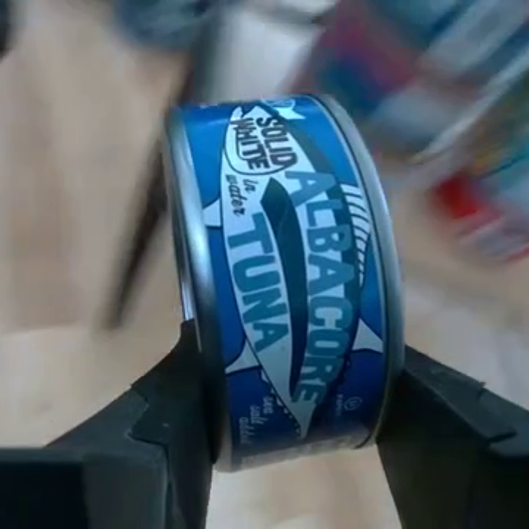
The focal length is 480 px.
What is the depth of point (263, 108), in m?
0.090
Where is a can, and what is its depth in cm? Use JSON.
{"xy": [281, 221], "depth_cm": 7.7}
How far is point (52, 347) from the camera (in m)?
0.294
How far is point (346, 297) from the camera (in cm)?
7.7
